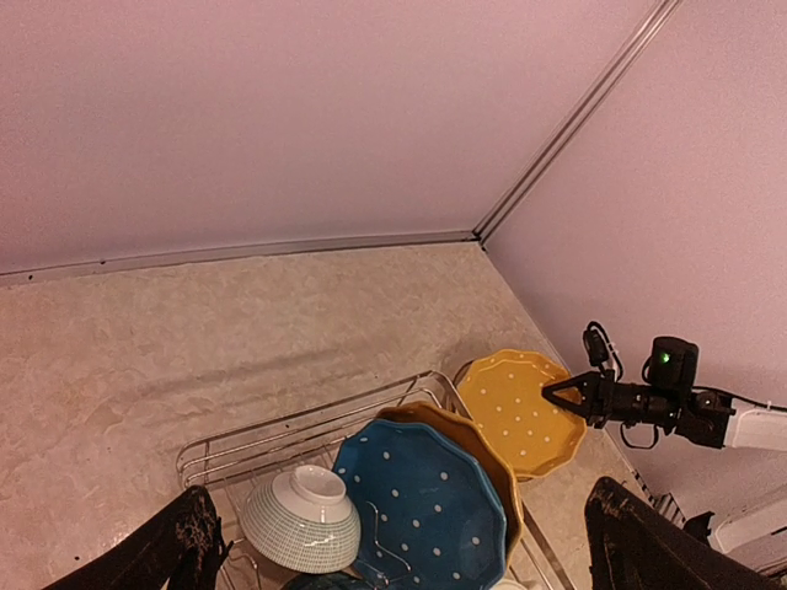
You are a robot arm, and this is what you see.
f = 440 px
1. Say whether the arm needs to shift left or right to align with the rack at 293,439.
To line up with the rack at 293,439, the gripper must shift left.
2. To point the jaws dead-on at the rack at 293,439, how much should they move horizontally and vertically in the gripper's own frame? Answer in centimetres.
The sideways and vertical offset from the gripper's axis to the rack at 293,439 is 11.4 cm to the left and 26.2 cm down.
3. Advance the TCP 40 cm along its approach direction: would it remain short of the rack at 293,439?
no
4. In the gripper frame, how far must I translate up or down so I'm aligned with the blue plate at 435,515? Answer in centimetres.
The gripper's vertical error to the blue plate at 435,515, expressed in its own frame, is 23.2 cm down.
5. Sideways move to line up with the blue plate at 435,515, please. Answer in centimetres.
The sideways correction needed to align the end effector with the blue plate at 435,515 is 3.5 cm to the right.
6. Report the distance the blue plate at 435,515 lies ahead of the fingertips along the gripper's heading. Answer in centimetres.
Along where the gripper points, the separation between its tips and the blue plate at 435,515 is 16.0 cm.
